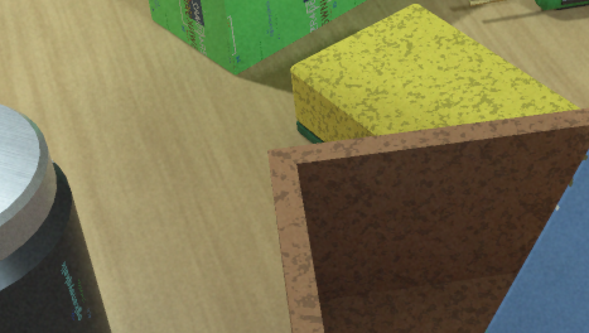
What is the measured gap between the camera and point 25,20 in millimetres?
648

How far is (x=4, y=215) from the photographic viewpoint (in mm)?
343

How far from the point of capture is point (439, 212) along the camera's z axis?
0.46 metres

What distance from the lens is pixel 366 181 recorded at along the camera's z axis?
1.451 ft

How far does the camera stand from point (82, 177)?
0.55 metres

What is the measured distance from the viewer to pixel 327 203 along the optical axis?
0.45 meters

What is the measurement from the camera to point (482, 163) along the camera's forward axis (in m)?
0.44

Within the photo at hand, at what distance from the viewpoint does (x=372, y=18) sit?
0.63 metres

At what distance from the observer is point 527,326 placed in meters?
0.28

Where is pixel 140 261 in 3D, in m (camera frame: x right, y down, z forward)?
(-0.063, 0.039, 0.510)
